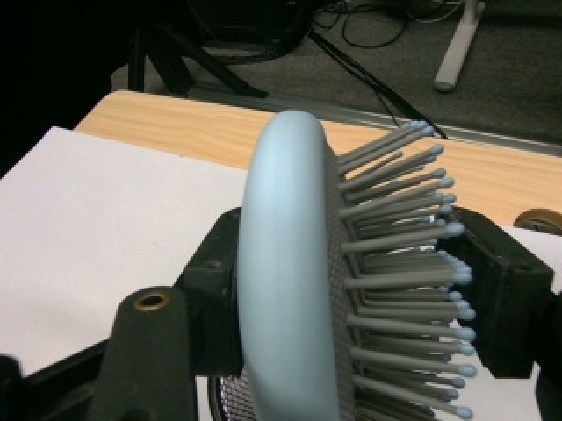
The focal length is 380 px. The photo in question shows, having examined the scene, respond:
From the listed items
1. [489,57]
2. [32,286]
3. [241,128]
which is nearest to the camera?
[32,286]

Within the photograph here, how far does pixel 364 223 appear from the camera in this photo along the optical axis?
9.0 centimetres

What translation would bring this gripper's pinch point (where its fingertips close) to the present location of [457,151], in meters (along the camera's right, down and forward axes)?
(0.152, -0.063, 0.243)

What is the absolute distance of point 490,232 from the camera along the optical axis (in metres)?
0.082

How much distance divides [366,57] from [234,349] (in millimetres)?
1571

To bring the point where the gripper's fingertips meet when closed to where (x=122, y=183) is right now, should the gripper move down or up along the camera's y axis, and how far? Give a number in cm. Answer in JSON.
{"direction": "up", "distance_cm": 3.4}

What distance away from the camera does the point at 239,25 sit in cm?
156.8

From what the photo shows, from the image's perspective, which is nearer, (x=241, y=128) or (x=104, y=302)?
(x=104, y=302)

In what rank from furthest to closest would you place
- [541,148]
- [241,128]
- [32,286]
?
[541,148] > [241,128] > [32,286]

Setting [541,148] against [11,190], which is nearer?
[11,190]

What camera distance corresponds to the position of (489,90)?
122.3 cm

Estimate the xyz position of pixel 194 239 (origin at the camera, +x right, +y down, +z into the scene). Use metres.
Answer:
(-0.076, 0.026, 0.346)

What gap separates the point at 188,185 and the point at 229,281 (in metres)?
0.323

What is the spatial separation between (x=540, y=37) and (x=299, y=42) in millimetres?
927

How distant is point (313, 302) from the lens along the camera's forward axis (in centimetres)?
6.6

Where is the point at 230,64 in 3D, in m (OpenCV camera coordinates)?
(-0.208, -0.622, 1.640)

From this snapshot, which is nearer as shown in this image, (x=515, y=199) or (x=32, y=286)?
(x=515, y=199)

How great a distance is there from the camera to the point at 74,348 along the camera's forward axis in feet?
1.035

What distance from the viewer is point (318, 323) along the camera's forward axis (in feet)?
0.216

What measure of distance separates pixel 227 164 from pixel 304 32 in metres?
1.422

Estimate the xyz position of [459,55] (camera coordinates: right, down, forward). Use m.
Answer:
(0.629, -0.549, 1.289)

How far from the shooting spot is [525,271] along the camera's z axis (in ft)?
0.224

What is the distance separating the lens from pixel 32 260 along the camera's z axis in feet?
1.241

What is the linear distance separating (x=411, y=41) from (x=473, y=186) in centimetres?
134.6

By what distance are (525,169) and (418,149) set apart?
97 mm

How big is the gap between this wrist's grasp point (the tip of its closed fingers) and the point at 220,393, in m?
0.107

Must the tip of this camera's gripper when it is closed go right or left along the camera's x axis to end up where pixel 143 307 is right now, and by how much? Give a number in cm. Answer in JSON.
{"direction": "left", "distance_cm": 4.3}
